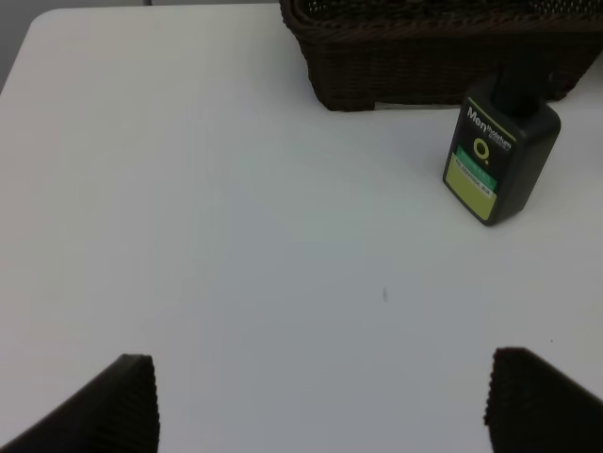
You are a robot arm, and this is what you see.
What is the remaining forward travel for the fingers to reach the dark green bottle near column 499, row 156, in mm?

269 millimeters.

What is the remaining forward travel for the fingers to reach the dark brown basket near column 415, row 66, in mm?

387 millimeters.

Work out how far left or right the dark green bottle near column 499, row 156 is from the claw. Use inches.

5.0 inches to the right.

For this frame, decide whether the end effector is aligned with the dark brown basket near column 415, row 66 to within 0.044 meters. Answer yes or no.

No.

